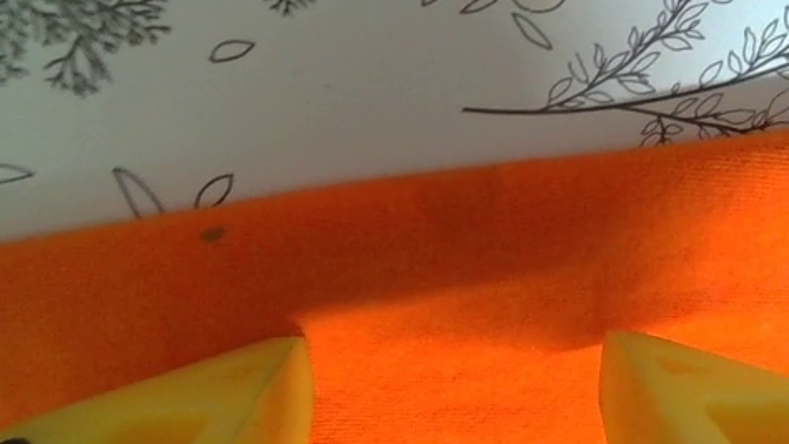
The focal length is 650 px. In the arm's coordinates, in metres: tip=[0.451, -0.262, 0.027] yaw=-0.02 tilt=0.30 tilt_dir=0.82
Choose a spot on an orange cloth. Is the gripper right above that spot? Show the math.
Orange cloth: pixel (455, 298)
Spot straight below the gripper: (450, 349)
Offset right in the image ≈ 0.001 m
Offset up in the image ≈ 0.009 m
Image right, in the arm's axes = (cos(yaw), sin(yaw)) = (cos(-0.02), sin(-0.02)) = (1.000, -0.020)
Image up, in the arm's axes = (-sin(yaw), cos(yaw)) = (0.020, 1.000)
Move = offset right · image right + offset up · image up = 0.001 · (1.000, -0.020) + 0.009 · (0.020, 1.000) = (0.001, 0.009) m
Target = tip + move = (0.451, -0.262) + (0.001, 0.009) = (0.452, -0.253) m
Length of the move = √(0.001² + 0.009²) = 0.009 m
Lined up (within 0.02 m)? 0.009 < 0.02, so yes
